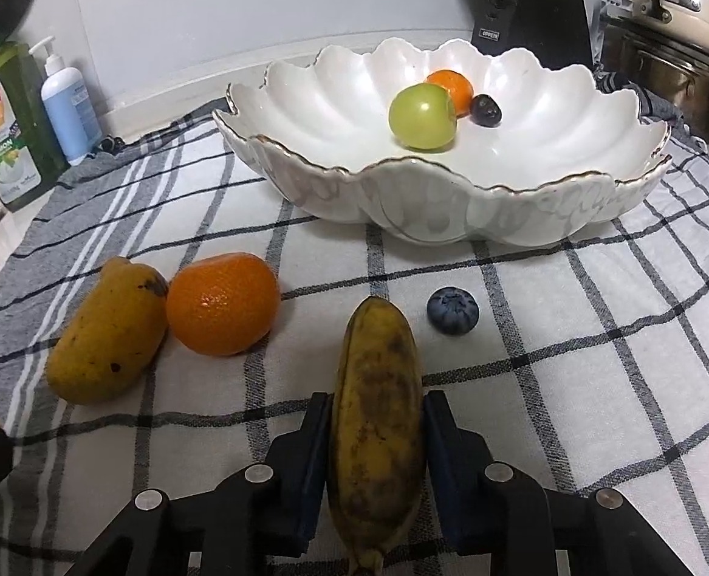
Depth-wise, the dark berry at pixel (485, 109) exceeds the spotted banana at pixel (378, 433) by 17.5 centimetres.
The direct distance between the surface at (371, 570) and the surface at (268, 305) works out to 10.0 centimetres.
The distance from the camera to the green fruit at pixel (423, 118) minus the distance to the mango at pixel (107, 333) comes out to 9.8 centimetres.
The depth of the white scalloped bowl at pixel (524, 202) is 12.0 centimetres.
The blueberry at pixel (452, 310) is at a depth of 14.6 centimetres.
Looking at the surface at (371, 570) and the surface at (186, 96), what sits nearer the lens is the surface at (371, 570).
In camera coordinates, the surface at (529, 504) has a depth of 6.1 centimetres.
